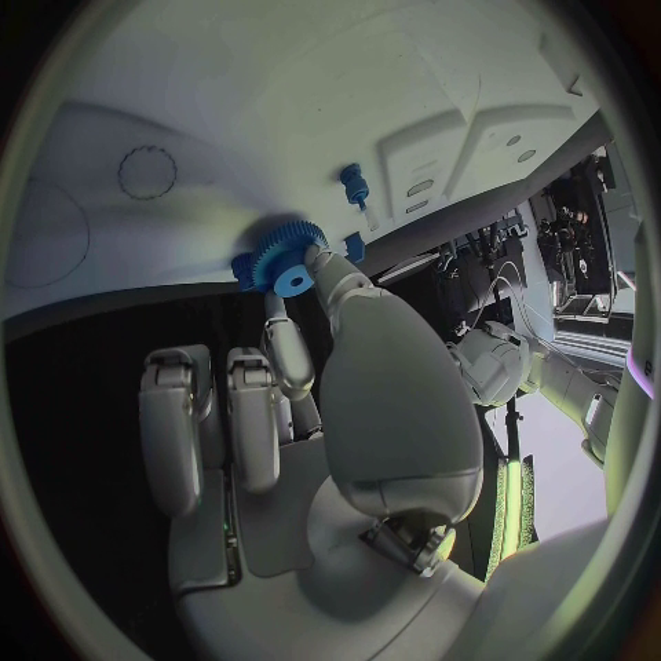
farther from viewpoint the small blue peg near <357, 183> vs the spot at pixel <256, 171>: The small blue peg near <357, 183>.
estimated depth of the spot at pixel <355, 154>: 8.2 cm.
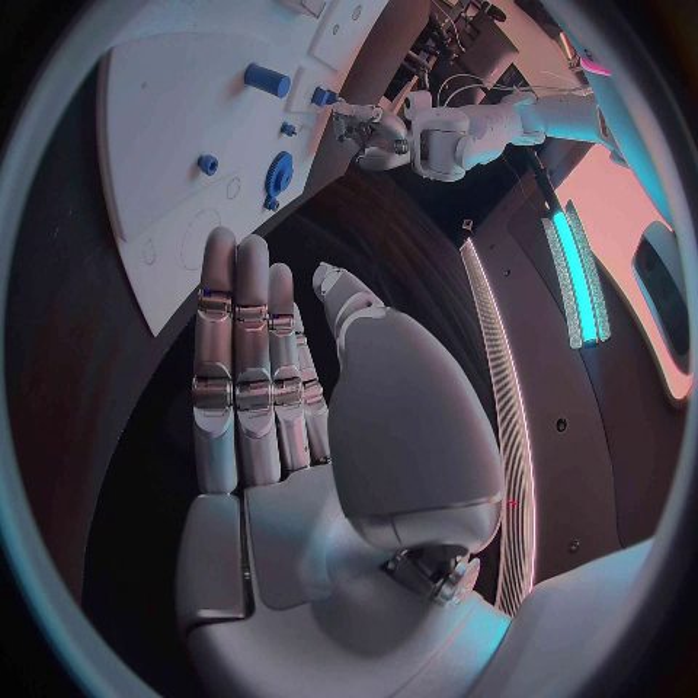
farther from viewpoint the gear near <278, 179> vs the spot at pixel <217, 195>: The gear near <278, 179>.
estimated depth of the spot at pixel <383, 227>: 132.0 cm.
